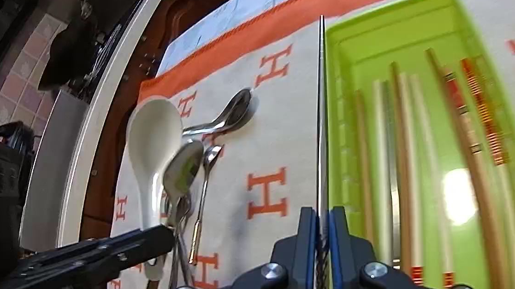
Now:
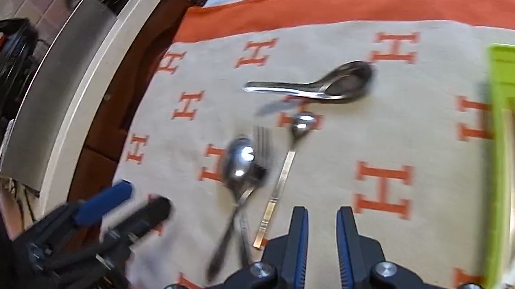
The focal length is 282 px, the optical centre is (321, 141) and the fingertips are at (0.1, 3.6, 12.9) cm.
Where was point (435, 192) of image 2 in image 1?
[307, 185]
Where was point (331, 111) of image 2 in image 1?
[230, 138]
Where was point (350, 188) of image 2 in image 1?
[244, 199]
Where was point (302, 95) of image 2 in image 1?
[209, 132]
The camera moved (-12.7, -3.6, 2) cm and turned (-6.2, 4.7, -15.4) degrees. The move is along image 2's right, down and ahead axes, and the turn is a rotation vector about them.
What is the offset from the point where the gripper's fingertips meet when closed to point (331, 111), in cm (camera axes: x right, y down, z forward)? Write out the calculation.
Same point in image 1: (230, 138)
Lens distortion: small
With the camera's turn undone = (230, 138) rotated by (6.2, -4.7, 15.4) degrees = (211, 79)
Disparity in x = 211 − 331 = -120 px
Pixels from centre = 211 − 321 = -110 px
Depth = (focal length × move right − pixels from centre × move ahead) / disparity = (282 × (-12.7) − (-110) × 2) / (-120) = (-3581.4 − (-220)) / (-120) = -3361.4 / (-120) = 28.0 cm
Right of the camera = (x − centre x) × depth / focal length = (331 − 321) × 28.0 / 282 = 1.0 cm
Down from the camera = (y − centre y) × depth / focal length = (111 − 141) × 28.0 / 282 = -3.0 cm
Offset = (right, down, depth) − fingertips = (1.0, -3.0, 28.0) − (0.1, 3.6, 12.9) = (0.9, -6.6, 15.1) cm
Would the fingertips close on that exact spot? no
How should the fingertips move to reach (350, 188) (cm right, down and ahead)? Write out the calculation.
Same point in image 1: (244, 199)
Lens distortion: small
With the camera's turn undone = (244, 199) rotated by (6.2, -4.7, 15.4) degrees = (211, 143)
Disparity in x = 211 − 350 = -139 px
Pixels from centre = 211 − 321 = -110 px
Depth = (focal length × move right − pixels from centre × move ahead) / disparity = (282 × (-12.7) − (-110) × 2) / (-139) = (-3581.4 − (-220)) / (-139) = -3361.4 / (-139) = 24.2 cm
Right of the camera = (x − centre x) × depth / focal length = (350 − 321) × 24.2 / 282 = 2.5 cm
Down from the camera = (y − centre y) × depth / focal length = (188 − 141) × 24.2 / 282 = 4.0 cm
Offset = (right, down, depth) − fingertips = (2.5, 4.0, 24.2) − (0.1, 3.6, 12.9) = (2.4, 0.4, 11.3) cm
Would the fingertips close on that exact spot? no
